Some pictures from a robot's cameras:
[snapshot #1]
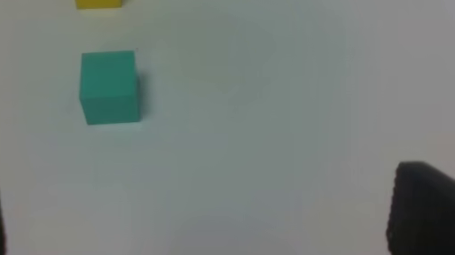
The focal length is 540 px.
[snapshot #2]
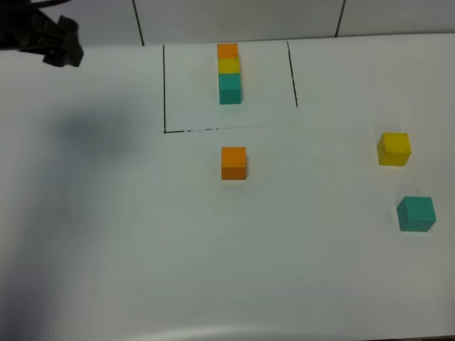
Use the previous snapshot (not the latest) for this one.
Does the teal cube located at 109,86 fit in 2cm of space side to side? No.
